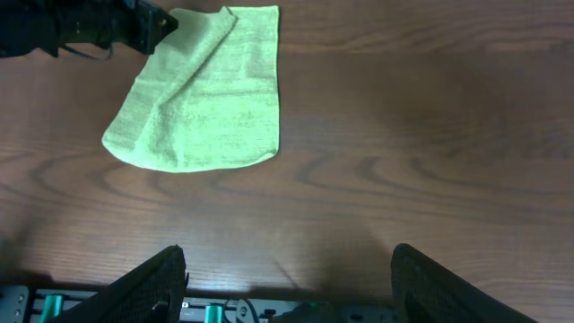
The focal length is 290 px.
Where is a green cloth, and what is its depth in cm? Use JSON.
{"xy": [195, 122], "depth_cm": 47.7}
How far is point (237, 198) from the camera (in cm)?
44.5
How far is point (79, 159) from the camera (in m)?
0.483
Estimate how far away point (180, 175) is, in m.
0.461
